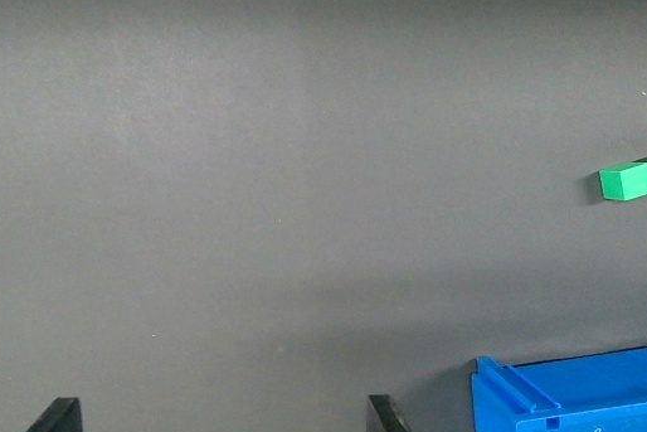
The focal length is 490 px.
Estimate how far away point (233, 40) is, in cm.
55.0
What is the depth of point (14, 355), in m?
0.615
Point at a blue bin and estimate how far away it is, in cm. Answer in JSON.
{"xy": [568, 422], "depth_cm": 46.5}
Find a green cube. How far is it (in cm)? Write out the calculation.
Position in the image: (626, 183)
Edges: (623, 165), (631, 199)
Size in the image = √((631 − 623)² + (199 − 165)²) = 35 px
Real size ≈ 4.0 cm
Depth = focal length × real size ÷ size in the image = 490 × 4.0 ÷ 35 = 56.0 cm
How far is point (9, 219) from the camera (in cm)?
58.5
